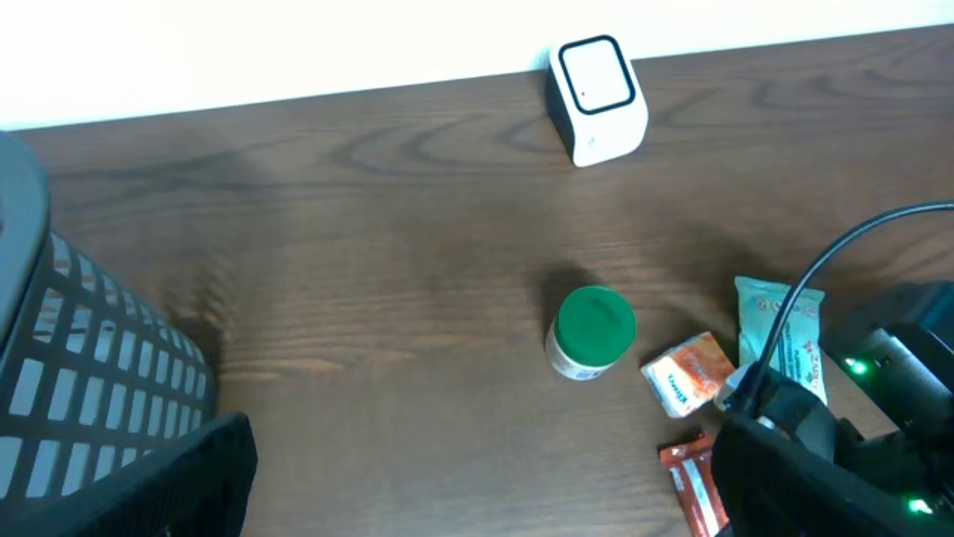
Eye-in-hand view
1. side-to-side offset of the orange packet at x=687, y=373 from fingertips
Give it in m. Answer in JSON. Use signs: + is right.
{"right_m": 0.190}
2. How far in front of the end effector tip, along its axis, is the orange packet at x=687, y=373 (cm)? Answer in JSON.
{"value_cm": 28.5}
